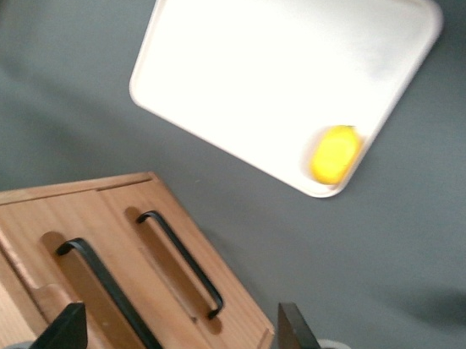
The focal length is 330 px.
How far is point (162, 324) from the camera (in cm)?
36.6
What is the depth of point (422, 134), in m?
0.408
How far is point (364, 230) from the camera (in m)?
0.456
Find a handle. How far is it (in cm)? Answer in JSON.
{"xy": [78, 243], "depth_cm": 31.8}
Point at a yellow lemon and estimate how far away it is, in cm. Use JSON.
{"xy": [337, 150], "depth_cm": 40.9}
